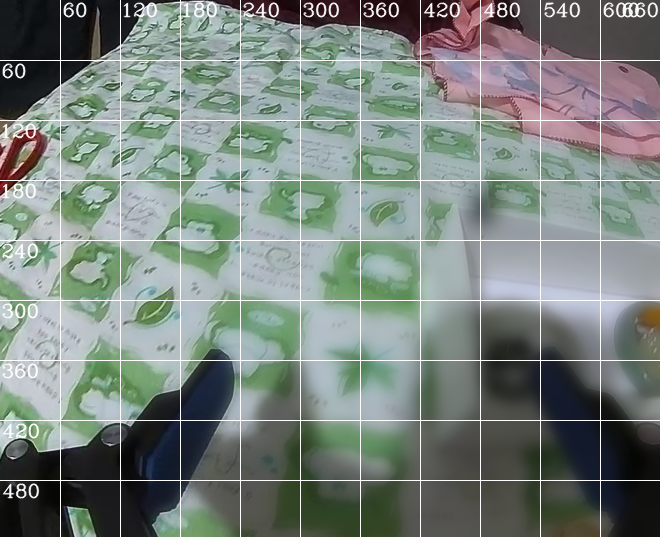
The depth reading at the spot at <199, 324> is 0.17 metres.
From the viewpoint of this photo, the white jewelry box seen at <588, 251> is 0.17 metres away.
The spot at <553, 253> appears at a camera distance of 0.18 metres.
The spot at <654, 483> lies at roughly 0.05 metres from the camera.
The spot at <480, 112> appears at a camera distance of 0.32 metres.
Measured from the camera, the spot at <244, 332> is 0.17 metres away.
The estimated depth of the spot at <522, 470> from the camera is 0.13 metres.
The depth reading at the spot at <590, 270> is 0.18 metres.
